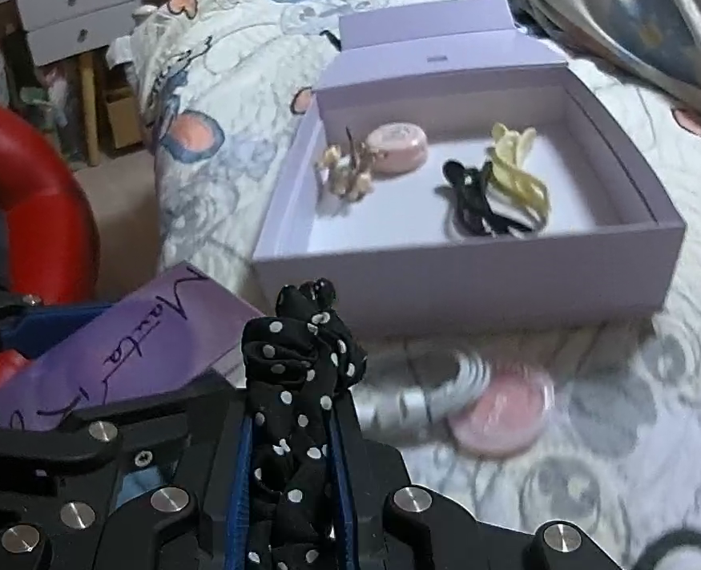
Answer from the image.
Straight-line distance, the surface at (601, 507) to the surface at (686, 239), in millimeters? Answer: About 194 millimeters, straight-line.
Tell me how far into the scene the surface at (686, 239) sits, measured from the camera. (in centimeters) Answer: Depth: 27 centimeters.
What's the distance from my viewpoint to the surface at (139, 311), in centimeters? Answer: 15 centimeters from the camera.
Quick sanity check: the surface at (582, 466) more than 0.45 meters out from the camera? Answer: No
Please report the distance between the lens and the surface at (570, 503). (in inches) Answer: Roughly 7 inches from the viewpoint.
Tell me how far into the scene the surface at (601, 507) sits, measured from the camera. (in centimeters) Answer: Looks like 18 centimeters.
